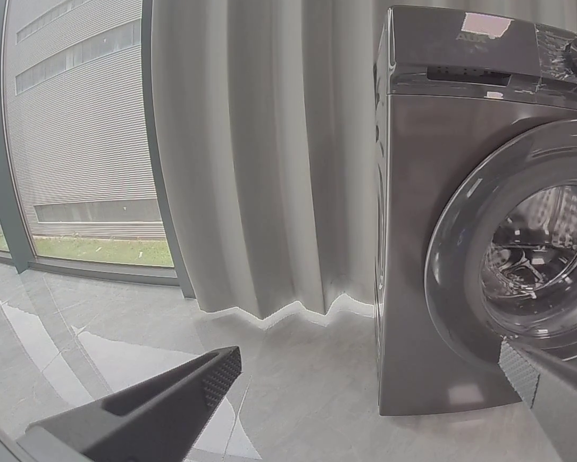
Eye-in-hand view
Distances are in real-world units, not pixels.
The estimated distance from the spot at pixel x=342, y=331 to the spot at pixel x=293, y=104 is 0.74m.
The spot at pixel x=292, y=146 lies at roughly 0.78m from the camera.
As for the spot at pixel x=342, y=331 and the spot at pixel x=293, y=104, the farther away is the spot at pixel x=342, y=331.
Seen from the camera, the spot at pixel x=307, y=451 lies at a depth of 0.56m.
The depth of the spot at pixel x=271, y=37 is 0.70m.
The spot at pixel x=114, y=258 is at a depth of 1.54m.
